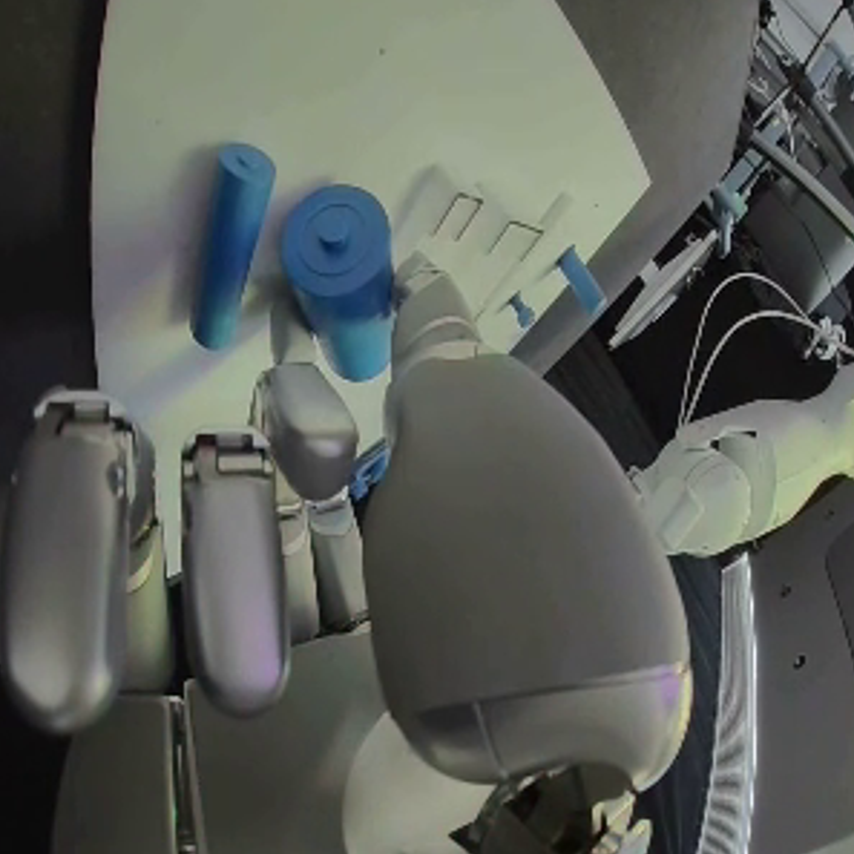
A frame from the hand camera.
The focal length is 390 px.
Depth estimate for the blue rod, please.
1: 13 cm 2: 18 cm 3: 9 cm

3: 9 cm

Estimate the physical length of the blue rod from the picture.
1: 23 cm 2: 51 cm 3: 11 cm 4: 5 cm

4: 5 cm

